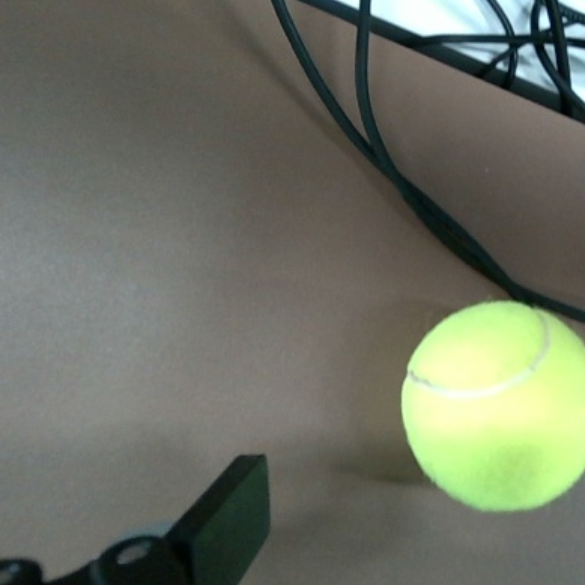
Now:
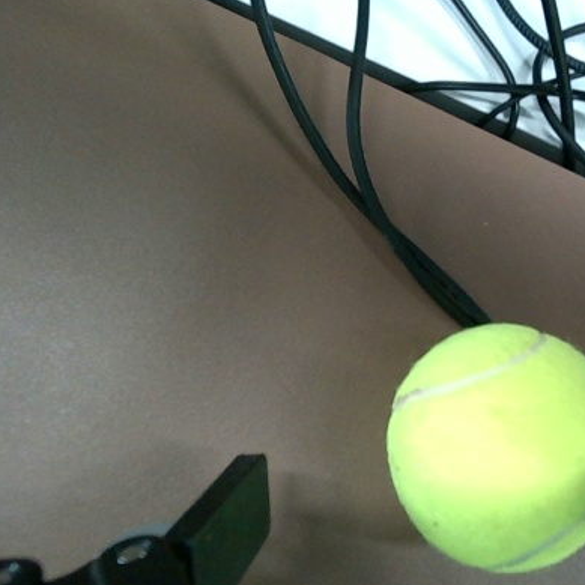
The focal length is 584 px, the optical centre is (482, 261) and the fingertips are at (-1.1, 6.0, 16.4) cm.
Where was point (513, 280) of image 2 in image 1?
[512, 220]
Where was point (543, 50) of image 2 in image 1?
out of view
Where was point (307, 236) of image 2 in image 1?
[325, 187]
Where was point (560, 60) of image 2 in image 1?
[553, 10]
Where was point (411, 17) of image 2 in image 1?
out of view
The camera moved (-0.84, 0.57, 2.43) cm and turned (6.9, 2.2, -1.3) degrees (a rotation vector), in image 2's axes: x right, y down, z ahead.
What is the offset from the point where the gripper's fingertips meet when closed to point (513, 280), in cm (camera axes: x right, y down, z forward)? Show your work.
Match in image 1: (512, 220)
Lens distortion: small
With the camera's turn undone = (512, 220) rotated by (-6.9, -2.2, 1.3) degrees = (490, 291)
Parallax in x = 490 − 513 = -23 px
Pixels from centre = 490 − 482 = 8 px
Depth = (focal length × move right − pixels from centre × move ahead) ÷ parallax = (584 × (-0.84) − 8 × 2.43) ÷ (-23) = (-490.56 − 19.44) ÷ (-23) = -510 ÷ (-23) = 22.2 cm
Right of the camera = (x − centre x) × depth ÷ focal length = (513 − 482) × 22.2 ÷ 584 = 1.2 cm
Down from the camera = (y − centre y) × depth ÷ focal length = (280 − 261) × 22.2 ÷ 584 = 0.7 cm
From the fingertips = (right, down, depth) − fingertips = (1.2, 0.7, 22.2) − (-1.1, 6.0, 16.4) = (2.3, -5.3, 5.8) cm
Between the fingers? no
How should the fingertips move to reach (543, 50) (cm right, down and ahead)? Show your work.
Match in image 1: out of view, so can't triangulate
Depth ≈ 24.7 cm
Right of the camera = (x − centre x) × depth ÷ focal length = (543 − 482) × 24.7 ÷ 584 = 2.6 cm
Down from the camera = (y − centre y) × depth ÷ focal length = (50 − 261) × 24.7 ÷ 584 = -8.9 cm
From the fingertips = (right, down, depth) − fingertips = (2.6, -8.9, 24.7) − (-1.1, 6.0, 16.4) = (3.7, -14.9, 8.3) cm
Between the fingers? no
